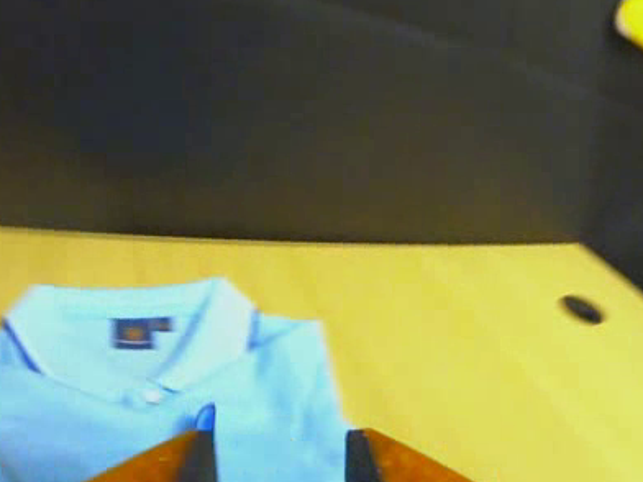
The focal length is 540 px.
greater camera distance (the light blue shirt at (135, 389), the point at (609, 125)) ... The point at (609, 125)
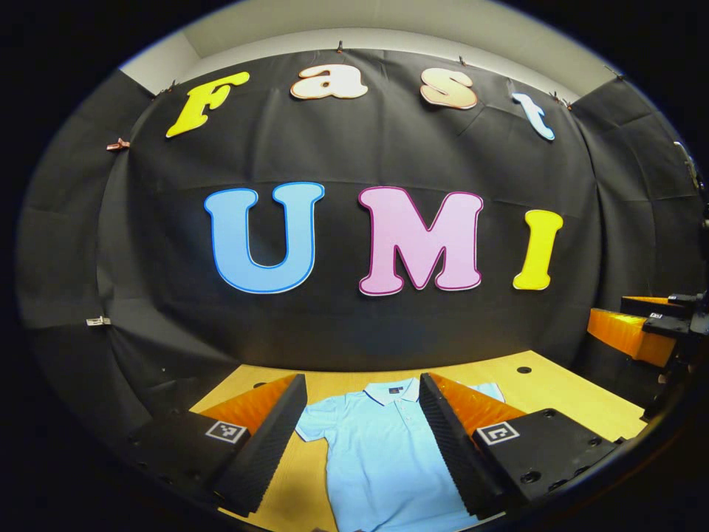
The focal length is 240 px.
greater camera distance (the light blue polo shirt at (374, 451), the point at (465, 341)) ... The point at (465, 341)
